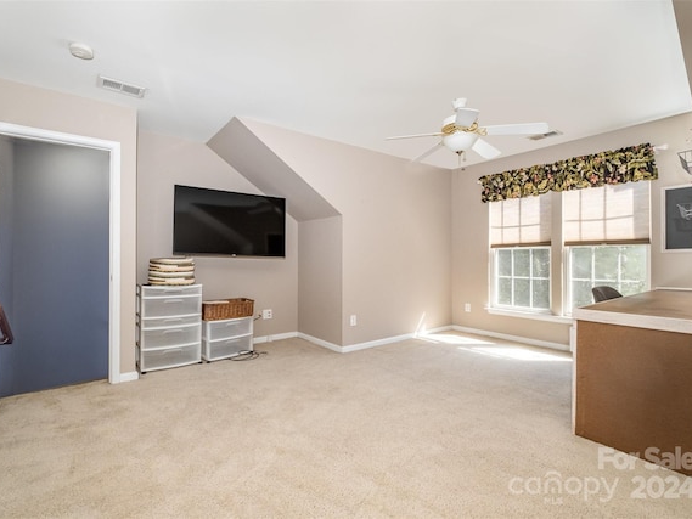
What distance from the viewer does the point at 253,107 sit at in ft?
10.4

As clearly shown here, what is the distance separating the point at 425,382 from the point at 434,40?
2568 millimetres

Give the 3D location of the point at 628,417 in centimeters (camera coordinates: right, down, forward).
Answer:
(156, 87, 205)

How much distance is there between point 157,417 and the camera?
2.36 meters

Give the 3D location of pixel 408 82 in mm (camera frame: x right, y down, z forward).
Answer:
(458, -1319, 2697)

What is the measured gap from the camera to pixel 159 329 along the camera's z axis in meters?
3.34

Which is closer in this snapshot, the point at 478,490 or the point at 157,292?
the point at 478,490

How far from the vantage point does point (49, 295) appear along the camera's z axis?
3.41m

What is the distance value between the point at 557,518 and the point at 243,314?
3089 mm

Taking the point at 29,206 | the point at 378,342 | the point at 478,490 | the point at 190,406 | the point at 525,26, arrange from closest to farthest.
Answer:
the point at 478,490 → the point at 525,26 → the point at 190,406 → the point at 29,206 → the point at 378,342

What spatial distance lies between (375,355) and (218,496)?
2537 millimetres

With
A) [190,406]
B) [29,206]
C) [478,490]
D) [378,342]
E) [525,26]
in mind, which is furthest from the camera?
[378,342]

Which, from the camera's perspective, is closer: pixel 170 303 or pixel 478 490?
pixel 478 490

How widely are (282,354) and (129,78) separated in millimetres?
2877

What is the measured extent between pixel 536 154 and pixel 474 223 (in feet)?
3.73

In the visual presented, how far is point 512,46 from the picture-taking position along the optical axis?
2.27 meters

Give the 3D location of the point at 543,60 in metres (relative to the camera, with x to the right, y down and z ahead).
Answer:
(1.30, -1.32, 2.43)

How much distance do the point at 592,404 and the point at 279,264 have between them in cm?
349

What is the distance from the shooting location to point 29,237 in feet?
10.8

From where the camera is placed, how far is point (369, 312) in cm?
438

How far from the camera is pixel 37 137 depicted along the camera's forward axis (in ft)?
8.77

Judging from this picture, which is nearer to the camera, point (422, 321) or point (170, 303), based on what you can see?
point (170, 303)

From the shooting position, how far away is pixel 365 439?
2.14 m
